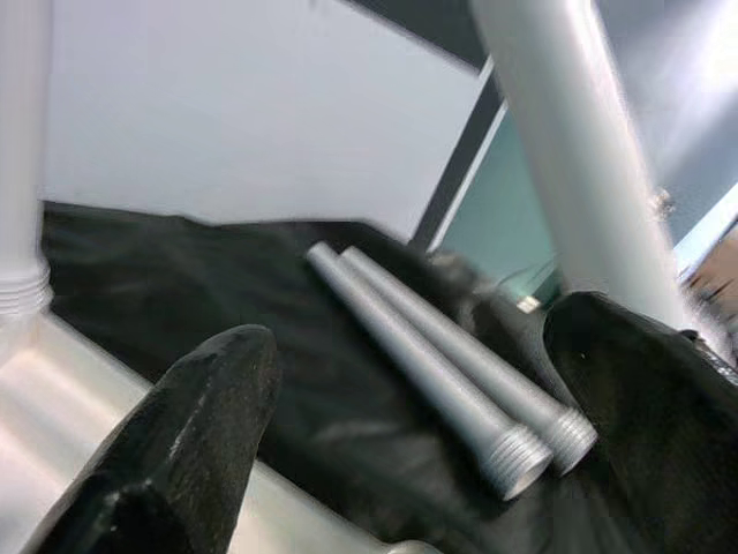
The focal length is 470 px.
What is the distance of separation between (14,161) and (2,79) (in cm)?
4.1

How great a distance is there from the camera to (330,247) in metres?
0.722

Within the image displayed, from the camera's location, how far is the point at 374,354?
50.8 cm

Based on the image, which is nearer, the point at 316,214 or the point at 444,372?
the point at 444,372

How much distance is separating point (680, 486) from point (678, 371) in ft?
0.053

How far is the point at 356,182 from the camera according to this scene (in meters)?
0.818

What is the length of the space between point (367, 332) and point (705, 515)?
48.2cm

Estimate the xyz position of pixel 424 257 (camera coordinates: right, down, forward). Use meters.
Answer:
(0.086, -0.034, 0.757)

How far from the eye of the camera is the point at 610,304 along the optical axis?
0.290 ft

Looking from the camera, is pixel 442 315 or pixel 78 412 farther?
pixel 442 315

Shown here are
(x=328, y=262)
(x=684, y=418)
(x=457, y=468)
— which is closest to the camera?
(x=684, y=418)

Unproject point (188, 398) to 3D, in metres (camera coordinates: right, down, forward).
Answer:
(-0.026, 0.017, 0.067)

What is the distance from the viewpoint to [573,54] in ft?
0.698

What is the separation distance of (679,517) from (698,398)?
17 mm

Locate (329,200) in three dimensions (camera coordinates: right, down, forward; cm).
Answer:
(-7.3, -13.5, 80.6)

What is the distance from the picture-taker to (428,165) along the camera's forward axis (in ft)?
2.942

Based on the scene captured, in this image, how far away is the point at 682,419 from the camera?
0.219ft

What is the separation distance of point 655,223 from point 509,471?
25.3 centimetres

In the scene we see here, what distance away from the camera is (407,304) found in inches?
23.05

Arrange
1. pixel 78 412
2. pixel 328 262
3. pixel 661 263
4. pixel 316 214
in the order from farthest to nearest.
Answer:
pixel 316 214 → pixel 328 262 → pixel 78 412 → pixel 661 263

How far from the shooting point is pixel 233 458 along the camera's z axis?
75 millimetres

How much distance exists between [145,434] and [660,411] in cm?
7.4
